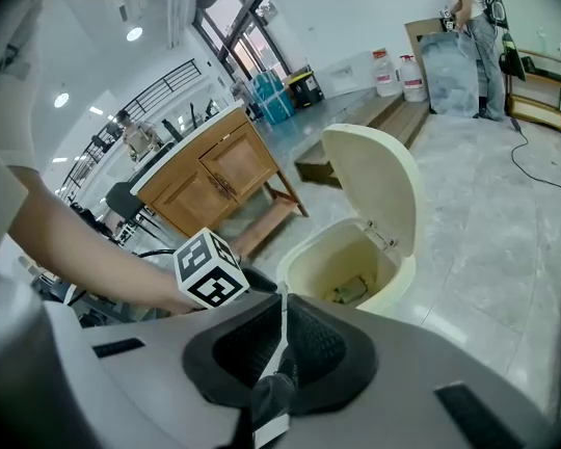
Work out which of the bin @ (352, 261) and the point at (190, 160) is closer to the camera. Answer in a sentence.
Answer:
Of the bin @ (352, 261) and the point at (190, 160), nearest the camera position is the bin @ (352, 261).
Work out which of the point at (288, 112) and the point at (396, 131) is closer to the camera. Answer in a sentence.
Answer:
Of the point at (288, 112) and the point at (396, 131), nearest the camera position is the point at (396, 131).
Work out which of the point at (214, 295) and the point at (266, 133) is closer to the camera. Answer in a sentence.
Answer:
Of the point at (214, 295) and the point at (266, 133), nearest the camera position is the point at (214, 295).
